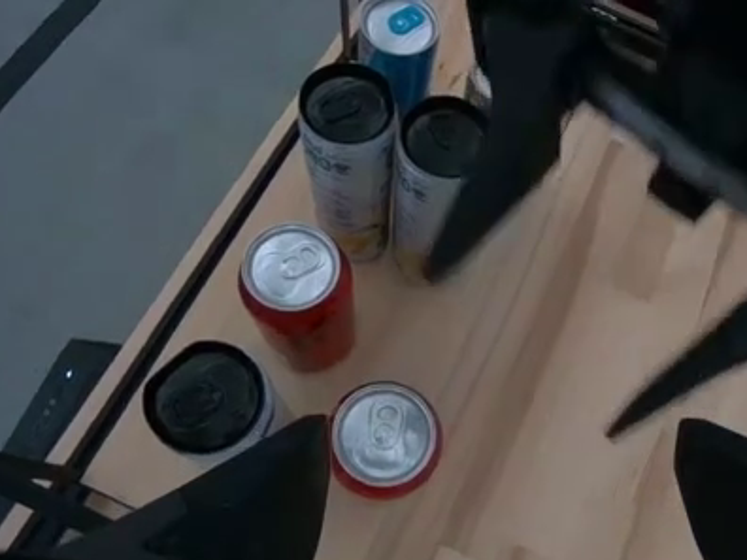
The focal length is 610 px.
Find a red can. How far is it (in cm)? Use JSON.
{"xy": [381, 438], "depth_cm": 32.4}
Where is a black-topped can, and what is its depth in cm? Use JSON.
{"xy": [210, 400], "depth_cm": 28.4}
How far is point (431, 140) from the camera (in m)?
0.347
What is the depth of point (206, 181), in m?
1.436
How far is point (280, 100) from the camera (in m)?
1.532
